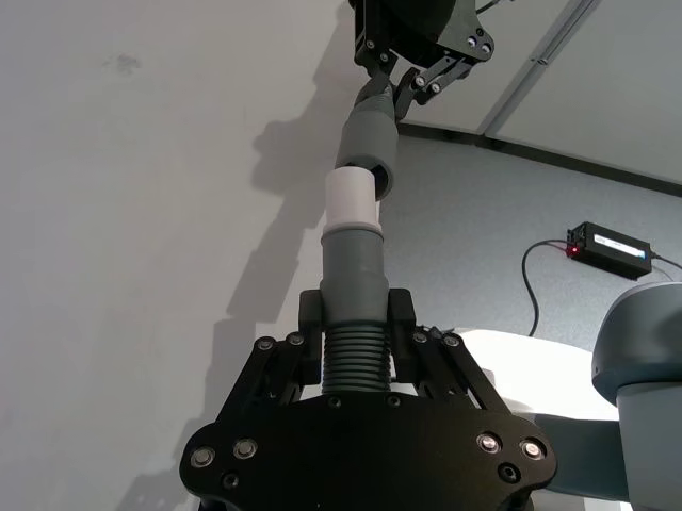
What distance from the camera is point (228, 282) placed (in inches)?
10.44

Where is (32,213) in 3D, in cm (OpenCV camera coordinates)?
(-18.1, -2.6, 24.4)

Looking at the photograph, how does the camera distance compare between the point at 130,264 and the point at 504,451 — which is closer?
the point at 504,451

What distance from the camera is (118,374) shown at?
221 mm

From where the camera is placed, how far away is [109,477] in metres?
0.199

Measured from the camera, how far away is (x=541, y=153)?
1548 millimetres

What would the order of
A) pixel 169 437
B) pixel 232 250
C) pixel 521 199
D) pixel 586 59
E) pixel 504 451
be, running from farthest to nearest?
pixel 521 199 > pixel 586 59 > pixel 232 250 > pixel 169 437 > pixel 504 451

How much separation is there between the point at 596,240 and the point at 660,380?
1.062 m

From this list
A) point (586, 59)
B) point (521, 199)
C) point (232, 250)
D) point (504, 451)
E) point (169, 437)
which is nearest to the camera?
point (504, 451)

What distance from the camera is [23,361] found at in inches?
8.23

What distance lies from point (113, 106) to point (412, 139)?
1216mm

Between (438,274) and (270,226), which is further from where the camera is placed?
(438,274)

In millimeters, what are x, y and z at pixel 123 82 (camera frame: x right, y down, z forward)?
(-163, -131, 312)

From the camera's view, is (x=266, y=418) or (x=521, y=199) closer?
(x=266, y=418)

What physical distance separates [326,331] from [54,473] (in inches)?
5.79

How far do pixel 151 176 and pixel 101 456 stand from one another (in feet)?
0.566

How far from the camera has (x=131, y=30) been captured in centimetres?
33.9

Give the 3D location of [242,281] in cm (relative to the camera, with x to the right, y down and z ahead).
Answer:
(-6.2, 1.6, 26.8)

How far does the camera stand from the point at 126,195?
27.0cm

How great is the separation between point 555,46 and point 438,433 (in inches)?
52.01

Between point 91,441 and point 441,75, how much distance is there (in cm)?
29.3

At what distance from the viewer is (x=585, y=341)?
4.038 feet

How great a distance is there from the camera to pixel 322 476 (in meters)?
0.103
